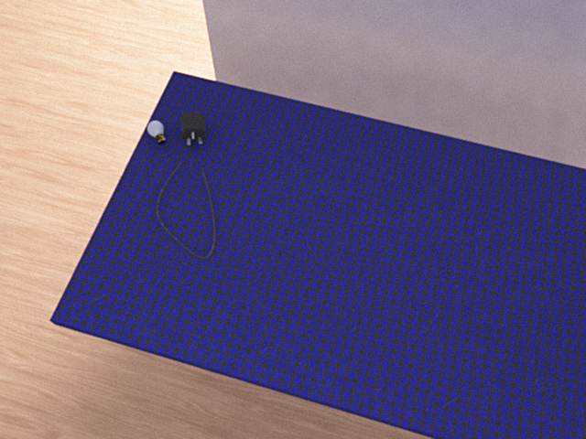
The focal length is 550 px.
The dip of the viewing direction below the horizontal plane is 64°.
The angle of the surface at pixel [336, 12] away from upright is 0°.
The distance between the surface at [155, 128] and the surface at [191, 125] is 7.6 cm.
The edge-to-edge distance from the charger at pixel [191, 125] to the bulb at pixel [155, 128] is 3.3 cm.
